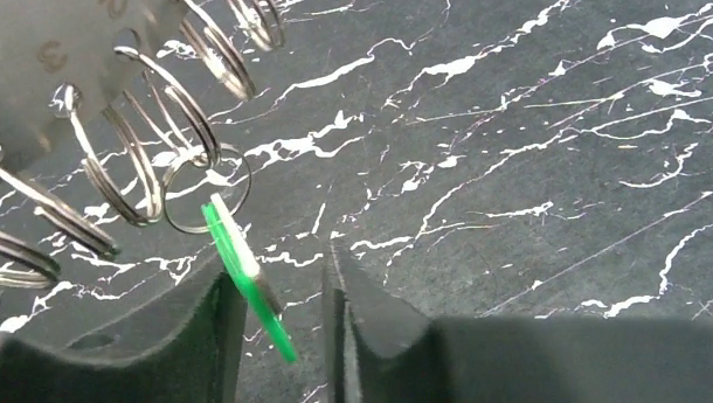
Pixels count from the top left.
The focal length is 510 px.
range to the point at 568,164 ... 233 mm.
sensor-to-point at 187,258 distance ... 228 mm.
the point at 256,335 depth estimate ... 201 mm.
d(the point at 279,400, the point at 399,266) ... 70 mm.
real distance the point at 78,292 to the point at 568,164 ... 229 mm.
